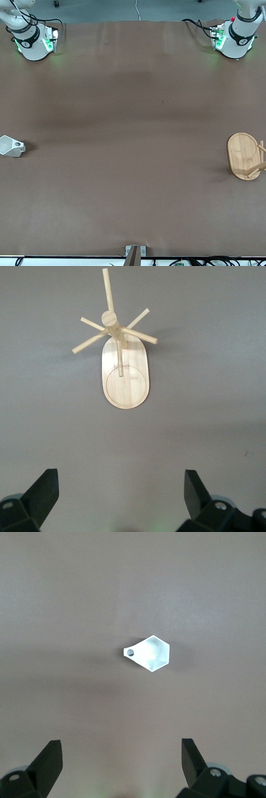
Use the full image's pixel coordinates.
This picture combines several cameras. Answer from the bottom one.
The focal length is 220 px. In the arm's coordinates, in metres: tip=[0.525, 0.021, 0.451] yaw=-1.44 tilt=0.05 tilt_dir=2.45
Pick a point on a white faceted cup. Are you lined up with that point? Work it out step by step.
White faceted cup: at (149, 654)
Where the gripper would land: (136, 663)
Offset right in the image: about 0.036 m
Offset up in the image: about 0.023 m
Image right, in the arm's axes = (cos(yaw), sin(yaw)) = (cos(-1.44), sin(-1.44)) = (0.130, -0.991)
Image up, in the arm's axes = (-sin(yaw), cos(yaw)) = (0.991, 0.130)
Move = offset right * image right + offset up * image up = 0.036 * (0.130, -0.991) + 0.023 * (0.991, 0.130) = (0.027, -0.033) m
Target = tip + move = (0.525, 0.021) + (0.027, -0.033) = (0.552, -0.012) m
Length of the move = sqrt(0.027^2 + (-0.033)^2) = 0.043 m
Lined up (within 0.02 m)? 0.043 >= 0.02, so no
